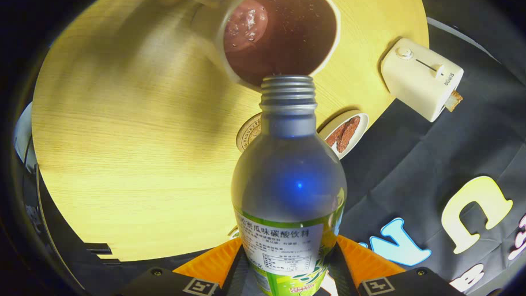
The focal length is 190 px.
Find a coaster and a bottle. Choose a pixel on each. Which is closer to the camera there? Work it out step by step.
Coaster: pixel (249, 131), depth ≈ 28.1 cm
Bottle: pixel (289, 178), depth ≈ 8.0 cm
Comparison: 8.0 < 28.1
Closer to the camera: bottle
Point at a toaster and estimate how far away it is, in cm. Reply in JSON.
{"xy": [420, 77], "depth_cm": 28.2}
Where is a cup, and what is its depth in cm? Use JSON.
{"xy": [279, 33], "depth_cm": 13.8}
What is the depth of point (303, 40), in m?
0.125
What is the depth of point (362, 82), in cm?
36.5
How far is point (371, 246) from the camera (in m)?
0.639
